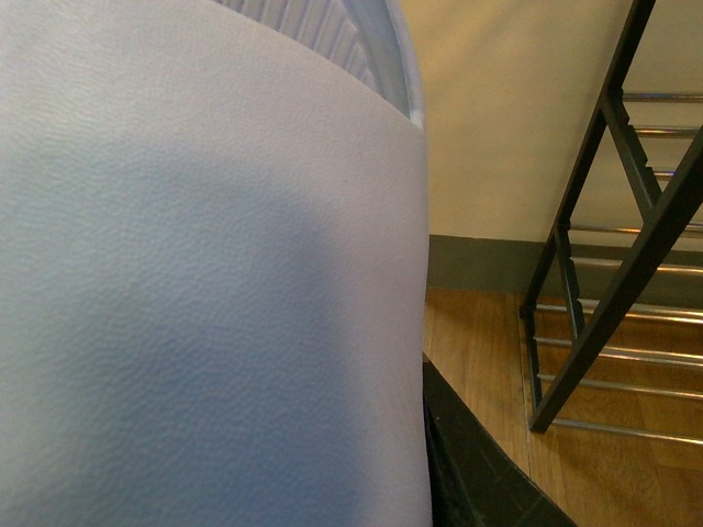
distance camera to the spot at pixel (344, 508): 2 inches
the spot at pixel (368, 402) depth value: 3 inches
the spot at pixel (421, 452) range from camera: 3 inches
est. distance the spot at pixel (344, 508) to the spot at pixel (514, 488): 1 inch
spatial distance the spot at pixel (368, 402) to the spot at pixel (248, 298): 1 inch
